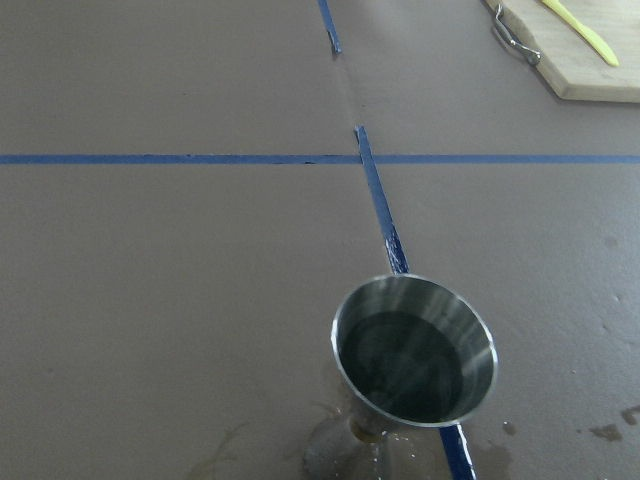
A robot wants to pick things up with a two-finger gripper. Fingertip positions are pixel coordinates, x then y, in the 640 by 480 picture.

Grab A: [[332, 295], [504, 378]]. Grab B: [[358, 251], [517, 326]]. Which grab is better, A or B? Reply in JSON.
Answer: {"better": "A", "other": "misses"}

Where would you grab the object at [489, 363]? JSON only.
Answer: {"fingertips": [[306, 323], [496, 438]]}

